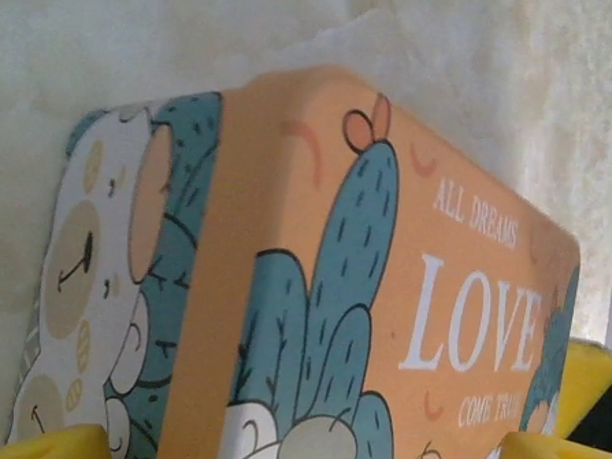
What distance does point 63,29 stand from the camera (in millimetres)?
125

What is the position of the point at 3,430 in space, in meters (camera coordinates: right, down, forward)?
(-0.069, 0.046, 0.120)

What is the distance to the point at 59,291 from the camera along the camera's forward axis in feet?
0.388

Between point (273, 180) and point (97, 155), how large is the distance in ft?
0.190

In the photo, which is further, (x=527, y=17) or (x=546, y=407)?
(x=527, y=17)

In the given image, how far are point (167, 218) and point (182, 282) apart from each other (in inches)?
0.55

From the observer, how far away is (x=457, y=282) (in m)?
0.125

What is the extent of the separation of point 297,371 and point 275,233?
0.022 meters

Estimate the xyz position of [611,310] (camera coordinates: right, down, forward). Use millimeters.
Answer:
(372, 98, 649)

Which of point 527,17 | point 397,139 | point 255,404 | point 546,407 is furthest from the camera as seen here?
point 527,17

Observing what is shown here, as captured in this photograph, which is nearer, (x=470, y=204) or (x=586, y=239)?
(x=470, y=204)

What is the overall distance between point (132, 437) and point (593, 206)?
1.668 feet

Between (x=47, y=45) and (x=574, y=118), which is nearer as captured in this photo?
(x=47, y=45)

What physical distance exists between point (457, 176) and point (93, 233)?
0.080 m

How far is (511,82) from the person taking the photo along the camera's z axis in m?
0.324

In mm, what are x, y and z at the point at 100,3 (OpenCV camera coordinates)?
(-49, -54, 131)

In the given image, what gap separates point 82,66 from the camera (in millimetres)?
129

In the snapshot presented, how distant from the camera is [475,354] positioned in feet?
0.451

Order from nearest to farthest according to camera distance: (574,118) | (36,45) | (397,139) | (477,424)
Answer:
(397,139) < (36,45) < (477,424) < (574,118)

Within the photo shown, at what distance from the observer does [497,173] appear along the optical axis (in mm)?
321

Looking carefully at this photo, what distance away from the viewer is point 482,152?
0.303 meters

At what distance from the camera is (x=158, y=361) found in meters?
0.090

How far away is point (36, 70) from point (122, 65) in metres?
0.022
